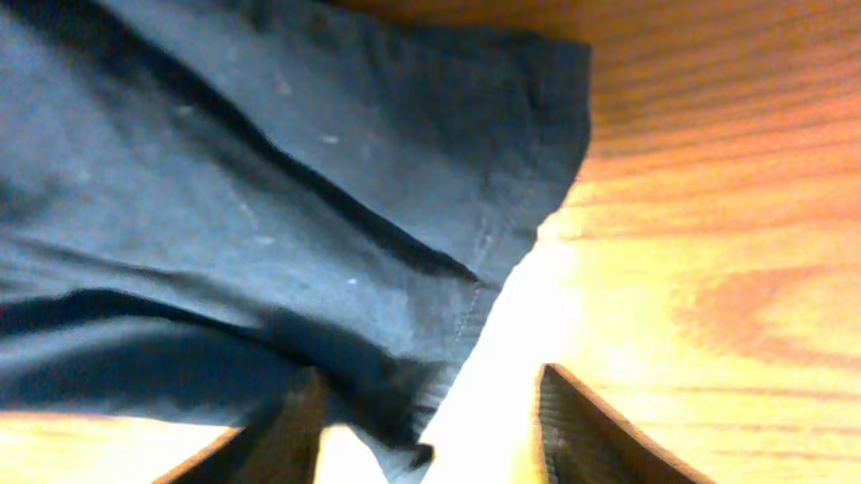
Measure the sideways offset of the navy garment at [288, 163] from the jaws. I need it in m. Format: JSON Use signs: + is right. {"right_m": -0.042}
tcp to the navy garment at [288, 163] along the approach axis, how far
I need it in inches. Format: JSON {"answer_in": 2.3}
